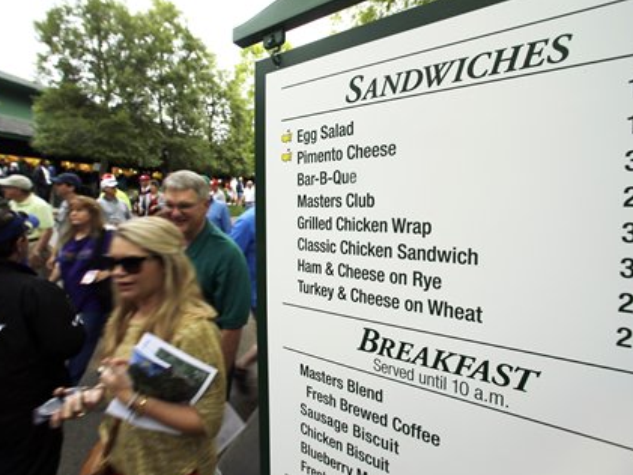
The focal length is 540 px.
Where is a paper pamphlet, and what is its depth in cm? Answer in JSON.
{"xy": [163, 379], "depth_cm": 126.3}
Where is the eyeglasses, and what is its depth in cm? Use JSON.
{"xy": [127, 263], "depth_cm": 148.2}
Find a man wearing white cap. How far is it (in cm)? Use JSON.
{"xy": [30, 208], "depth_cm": 363.1}
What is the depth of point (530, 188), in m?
0.899
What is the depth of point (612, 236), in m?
0.841
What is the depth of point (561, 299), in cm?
87.7
